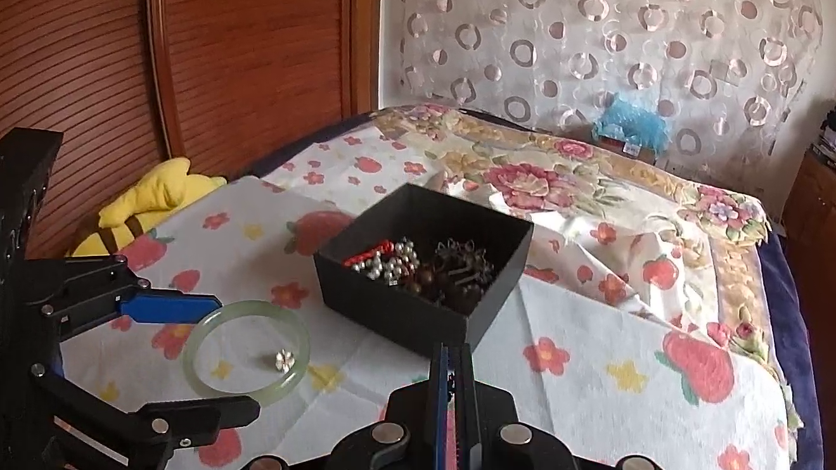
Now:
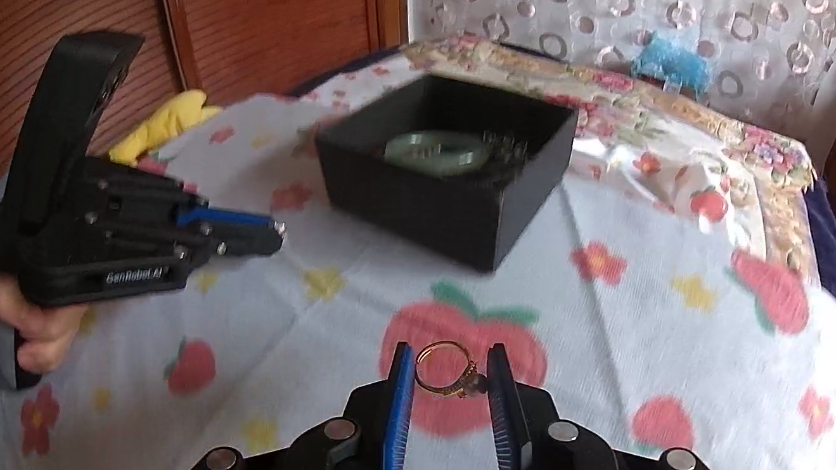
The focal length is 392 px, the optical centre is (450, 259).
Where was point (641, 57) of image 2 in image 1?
[602, 119]
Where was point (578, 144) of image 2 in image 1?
[538, 217]
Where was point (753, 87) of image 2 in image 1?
[711, 143]
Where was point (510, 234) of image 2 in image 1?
[476, 336]
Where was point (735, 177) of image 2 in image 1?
[690, 238]
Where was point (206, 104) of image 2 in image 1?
[190, 169]
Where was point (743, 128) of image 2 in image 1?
[698, 188]
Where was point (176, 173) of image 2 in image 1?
[176, 257]
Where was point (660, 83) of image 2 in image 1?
[620, 145]
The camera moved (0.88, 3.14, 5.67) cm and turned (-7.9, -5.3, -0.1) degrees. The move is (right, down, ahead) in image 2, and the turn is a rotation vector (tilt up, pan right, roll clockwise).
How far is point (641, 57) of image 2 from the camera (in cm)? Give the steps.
In image 1: (602, 119)
Lens distortion: too large to triangulate
Depth ≈ 156.3 cm
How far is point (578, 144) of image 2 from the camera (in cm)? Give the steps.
In image 1: (538, 217)
Lens distortion: too large to triangulate
Depth ≈ 78.2 cm
